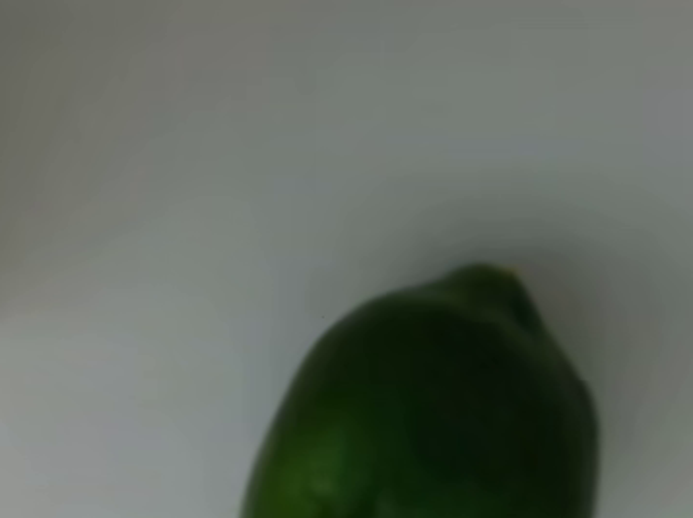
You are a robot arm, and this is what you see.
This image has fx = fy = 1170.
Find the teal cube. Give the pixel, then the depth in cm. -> not visible
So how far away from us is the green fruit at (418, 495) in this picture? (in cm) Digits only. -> 19.8
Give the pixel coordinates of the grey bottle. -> not in view
